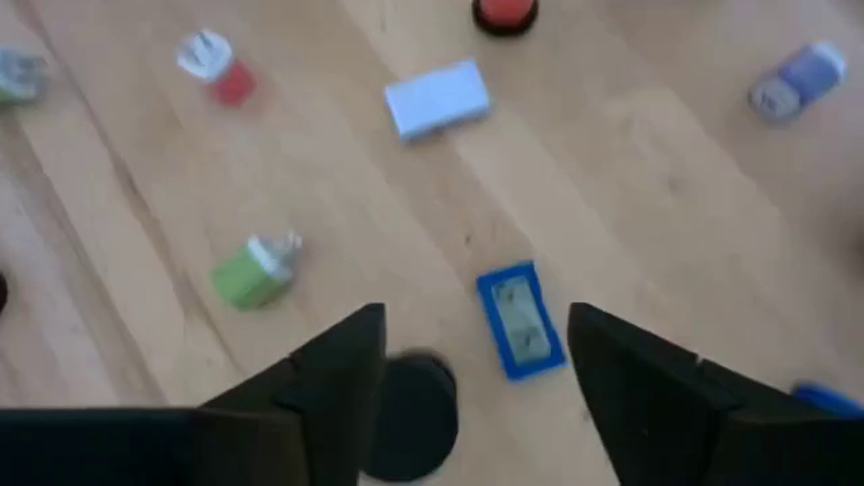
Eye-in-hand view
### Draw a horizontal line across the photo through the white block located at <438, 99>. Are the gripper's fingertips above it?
No.

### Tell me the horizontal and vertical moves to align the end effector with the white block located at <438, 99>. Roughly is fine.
1 centimeter left, 4 centimeters up.

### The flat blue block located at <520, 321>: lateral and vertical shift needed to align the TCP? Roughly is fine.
4 centimeters right, 7 centimeters down.

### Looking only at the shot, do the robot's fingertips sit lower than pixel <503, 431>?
No.

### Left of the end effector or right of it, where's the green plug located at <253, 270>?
Left.

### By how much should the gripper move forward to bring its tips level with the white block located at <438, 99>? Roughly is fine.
Approximately 20 centimeters.

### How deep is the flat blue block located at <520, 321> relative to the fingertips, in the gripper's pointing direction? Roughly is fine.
Approximately 12 centimeters.

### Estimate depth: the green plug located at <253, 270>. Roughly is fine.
Approximately 25 centimeters.

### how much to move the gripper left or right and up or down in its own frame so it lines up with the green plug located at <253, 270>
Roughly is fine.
It's 11 centimeters left and 4 centimeters down in the gripper's frame.

